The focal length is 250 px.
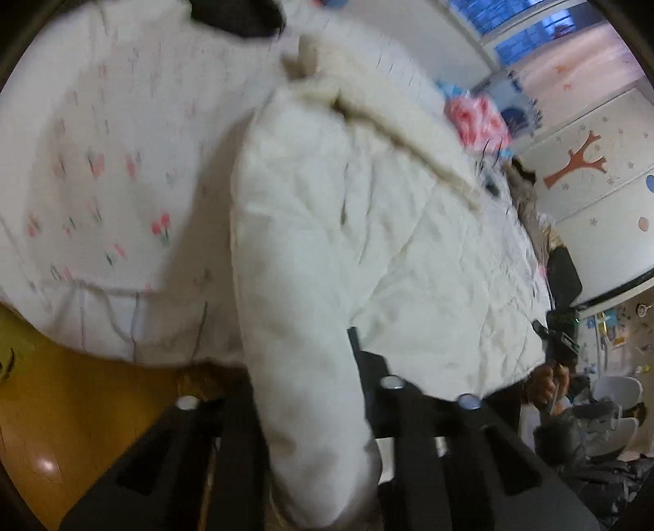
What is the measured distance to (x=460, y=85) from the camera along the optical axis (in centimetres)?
102.0

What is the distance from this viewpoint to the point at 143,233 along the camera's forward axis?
12.5 centimetres

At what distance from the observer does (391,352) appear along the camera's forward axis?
223 mm

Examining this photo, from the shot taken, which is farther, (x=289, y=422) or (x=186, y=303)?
(x=186, y=303)

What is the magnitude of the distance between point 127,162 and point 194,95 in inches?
4.78

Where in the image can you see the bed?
(102, 163)

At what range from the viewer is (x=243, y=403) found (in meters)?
0.071

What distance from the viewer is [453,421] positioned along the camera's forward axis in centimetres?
6.3

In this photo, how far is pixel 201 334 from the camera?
17.1 cm

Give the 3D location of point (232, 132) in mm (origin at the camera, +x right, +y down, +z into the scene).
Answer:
(-84, -125, 188)

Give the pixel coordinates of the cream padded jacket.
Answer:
(368, 245)

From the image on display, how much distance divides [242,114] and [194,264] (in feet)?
0.535

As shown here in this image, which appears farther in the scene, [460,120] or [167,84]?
[460,120]

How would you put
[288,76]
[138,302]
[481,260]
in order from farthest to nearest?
[481,260] → [288,76] → [138,302]

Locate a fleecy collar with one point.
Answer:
[393,127]

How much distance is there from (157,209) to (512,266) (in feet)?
2.813

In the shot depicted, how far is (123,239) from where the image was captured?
0.386 ft

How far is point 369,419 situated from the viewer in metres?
0.072

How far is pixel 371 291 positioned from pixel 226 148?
0.183m

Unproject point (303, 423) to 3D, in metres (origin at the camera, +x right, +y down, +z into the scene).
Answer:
(-0.007, 0.043, 0.062)
